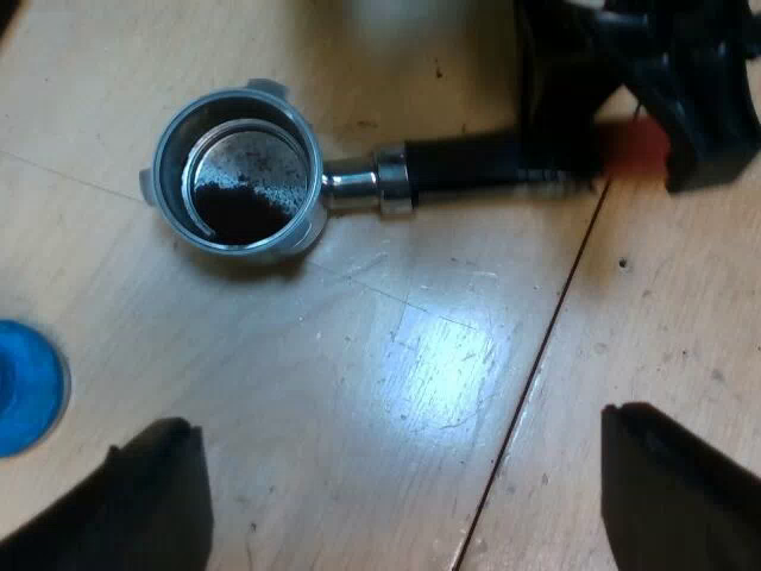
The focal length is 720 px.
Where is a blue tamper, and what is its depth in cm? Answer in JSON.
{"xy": [24, 387], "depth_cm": 25.4}
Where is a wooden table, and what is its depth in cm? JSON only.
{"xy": [452, 357], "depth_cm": 27.7}
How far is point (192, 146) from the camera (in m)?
0.262
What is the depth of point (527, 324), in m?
0.280
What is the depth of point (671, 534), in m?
0.098
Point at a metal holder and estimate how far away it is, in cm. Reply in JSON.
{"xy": [238, 179], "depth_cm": 27.4}
